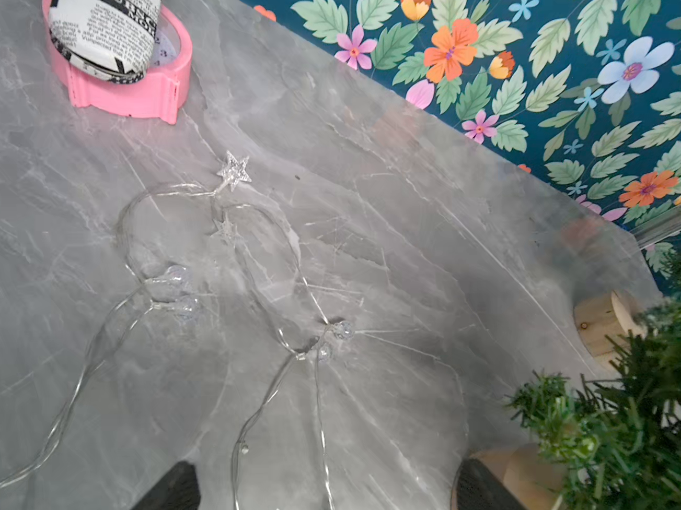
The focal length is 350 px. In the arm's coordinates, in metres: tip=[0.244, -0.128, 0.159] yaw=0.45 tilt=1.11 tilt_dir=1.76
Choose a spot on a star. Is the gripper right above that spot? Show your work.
Star: pixel (234, 170)
Spot straight below the gripper: (216, 501)
Gap right in the picture: about -0.030 m (as if seen from straight overhead; perspective puts the point's pixel right of the landing spot)
Gap up in the picture: about 0.244 m
Picture right, in the arm's axes = (cos(yaw), sin(yaw)) = (cos(0.45), sin(0.45)) = (0.900, 0.435)
Picture up, in the arm's axes = (-sin(yaw), cos(yaw)) = (-0.435, 0.900)
Move = gap right * picture right + gap up * picture up = -0.030 * (0.900, 0.435) + 0.244 * (-0.435, 0.900) = (-0.133, 0.207) m
New position = tip + move = (0.244, -0.128) + (-0.133, 0.207) = (0.111, 0.079) m
Length of the move = sqrt((-0.133)^2 + 0.207^2) = 0.246 m
Lined up (within 0.02 m)? 0.246 >= 0.02, so no
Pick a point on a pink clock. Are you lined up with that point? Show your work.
Pink clock: pixel (154, 97)
Spot straight below the gripper: (216, 501)
Gap right in the picture: about -0.105 m
Gap up in the picture: about 0.266 m
Picture right, in the arm's axes = (cos(yaw), sin(yaw)) = (cos(0.45), sin(0.45)) = (0.900, 0.435)
Picture up, in the arm's axes = (-sin(yaw), cos(yaw)) = (-0.435, 0.900)
Move = gap right * picture right + gap up * picture up = -0.105 * (0.900, 0.435) + 0.266 * (-0.435, 0.900) = (-0.210, 0.194) m
New position = tip + move = (0.244, -0.128) + (-0.210, 0.194) = (0.034, 0.066) m
Length of the move = sqrt((-0.210)^2 + 0.194^2) = 0.286 m
Lined up (within 0.02 m)? 0.286 >= 0.02, so no
